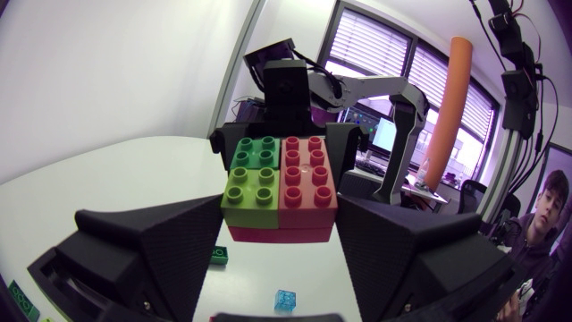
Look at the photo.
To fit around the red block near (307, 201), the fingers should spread 1.2 inches.
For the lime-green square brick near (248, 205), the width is 1.2 inches.
